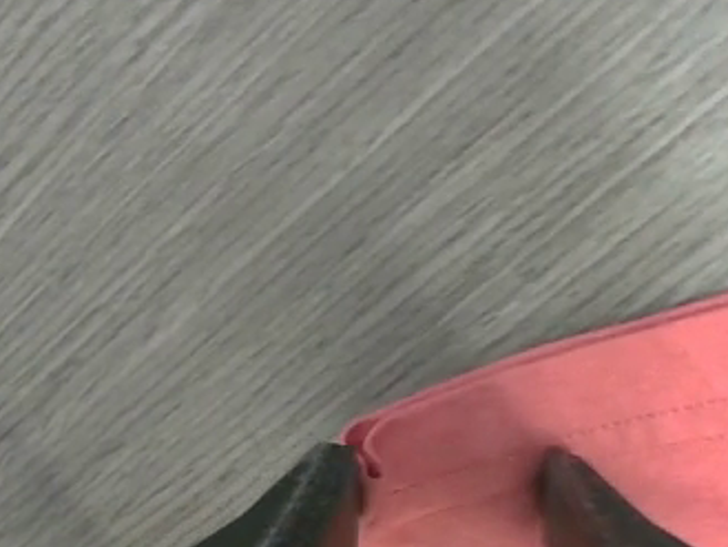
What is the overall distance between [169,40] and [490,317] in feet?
0.245

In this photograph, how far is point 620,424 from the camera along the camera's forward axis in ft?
0.465

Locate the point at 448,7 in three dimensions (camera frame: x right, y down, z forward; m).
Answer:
(0.014, -0.043, 0.146)

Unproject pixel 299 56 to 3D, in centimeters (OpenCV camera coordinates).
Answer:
(-1.0, -3.7, 15.5)

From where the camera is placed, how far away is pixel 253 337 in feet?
0.540

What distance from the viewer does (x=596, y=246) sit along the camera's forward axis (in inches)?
5.62

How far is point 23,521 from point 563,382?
11.8 centimetres

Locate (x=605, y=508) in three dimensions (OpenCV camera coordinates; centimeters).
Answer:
(3.1, 3.0, 10.6)

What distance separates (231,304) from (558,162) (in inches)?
2.56

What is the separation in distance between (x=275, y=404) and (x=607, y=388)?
6.2 centimetres

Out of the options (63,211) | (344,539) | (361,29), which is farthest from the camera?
(63,211)

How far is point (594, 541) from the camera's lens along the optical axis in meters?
0.094

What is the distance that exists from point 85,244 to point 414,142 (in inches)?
2.66

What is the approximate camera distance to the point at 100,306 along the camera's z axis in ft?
0.571

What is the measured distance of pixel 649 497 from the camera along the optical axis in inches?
5.56

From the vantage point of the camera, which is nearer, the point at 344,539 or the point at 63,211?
the point at 344,539

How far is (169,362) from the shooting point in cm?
17.1

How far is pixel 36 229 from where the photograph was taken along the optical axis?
176 mm

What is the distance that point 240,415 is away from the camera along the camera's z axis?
167 millimetres

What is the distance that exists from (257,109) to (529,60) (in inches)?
1.90

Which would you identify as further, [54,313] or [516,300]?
[54,313]

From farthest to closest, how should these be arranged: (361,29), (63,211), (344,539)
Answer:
(63,211) > (361,29) > (344,539)

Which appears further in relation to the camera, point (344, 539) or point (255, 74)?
point (255, 74)
